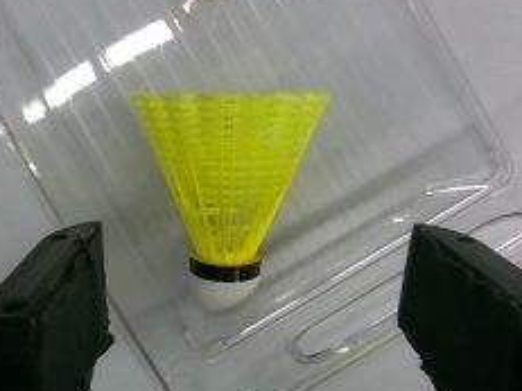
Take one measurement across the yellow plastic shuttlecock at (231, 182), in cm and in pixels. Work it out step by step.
Actual size ≈ 7.3 cm
Edges: (231, 93), (231, 303)
Size in pixels = 303 - 93 = 210 px
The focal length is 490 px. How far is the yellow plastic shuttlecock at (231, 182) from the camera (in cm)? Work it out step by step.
Distance from the camera = focal length × actual size / size in pixels = 490 × 7.3 / 210 = 17.0 cm
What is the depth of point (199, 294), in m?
0.181
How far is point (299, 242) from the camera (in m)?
0.197
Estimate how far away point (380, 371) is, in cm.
20.1
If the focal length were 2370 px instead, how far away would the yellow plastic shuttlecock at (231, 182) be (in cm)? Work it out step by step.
Distance from the camera = focal length × actual size / size in pixels = 2370 × 7.3 / 210 = 82.4 cm
